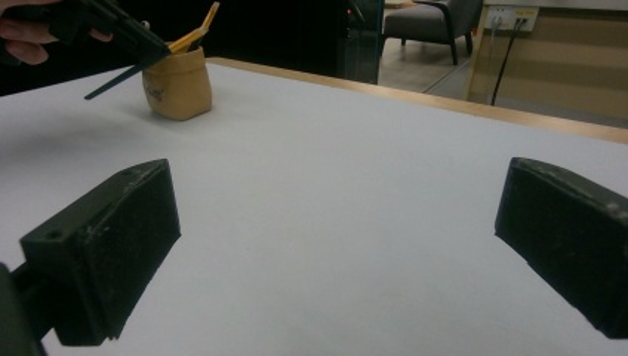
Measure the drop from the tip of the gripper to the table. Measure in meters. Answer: 0.087 m
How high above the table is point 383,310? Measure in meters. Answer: 0.000 m
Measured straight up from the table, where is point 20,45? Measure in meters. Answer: 0.101 m
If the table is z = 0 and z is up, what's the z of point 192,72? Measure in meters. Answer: 0.056 m
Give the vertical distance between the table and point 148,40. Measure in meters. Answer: 0.100 m
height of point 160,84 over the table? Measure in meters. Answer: 0.046 m
